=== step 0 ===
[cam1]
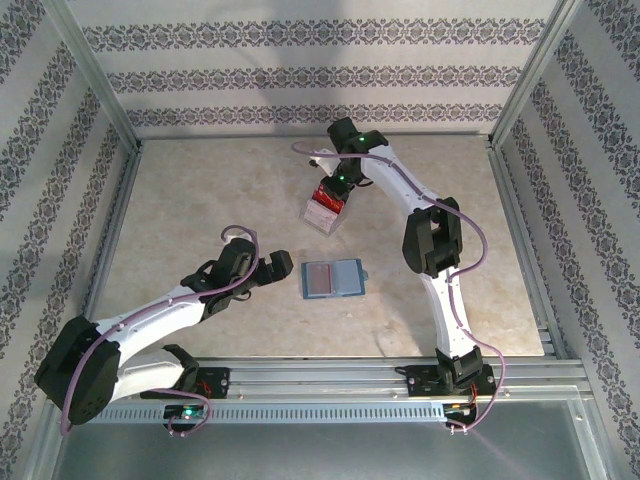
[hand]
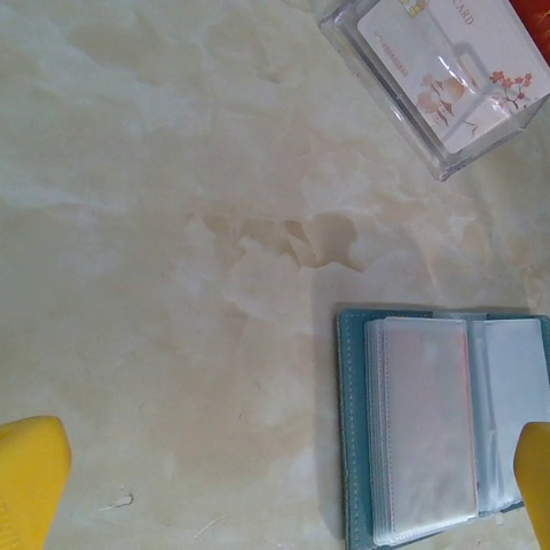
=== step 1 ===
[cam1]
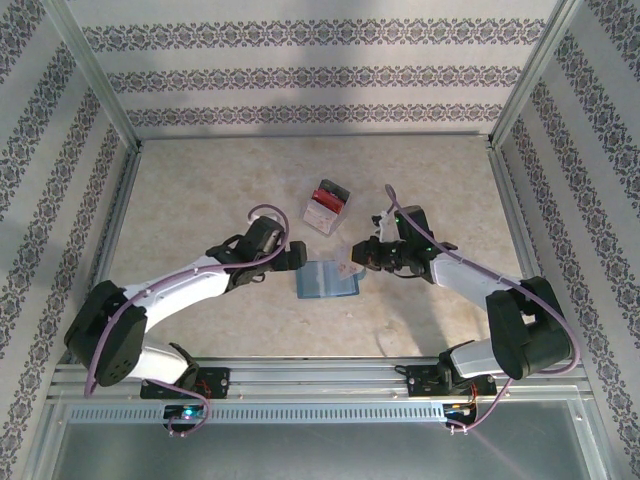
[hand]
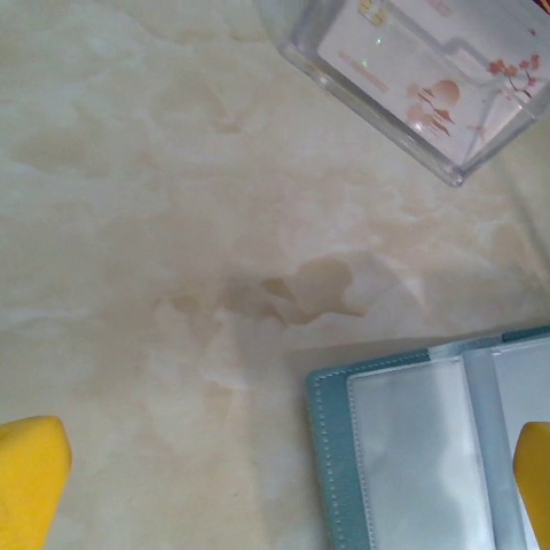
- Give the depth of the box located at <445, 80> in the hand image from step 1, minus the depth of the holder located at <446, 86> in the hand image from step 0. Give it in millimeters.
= -35
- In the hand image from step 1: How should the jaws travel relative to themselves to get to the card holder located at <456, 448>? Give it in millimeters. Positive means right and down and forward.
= (69, 73, 68)
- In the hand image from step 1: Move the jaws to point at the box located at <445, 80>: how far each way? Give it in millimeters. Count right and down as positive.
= (67, -64)
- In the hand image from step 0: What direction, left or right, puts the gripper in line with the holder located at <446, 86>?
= right
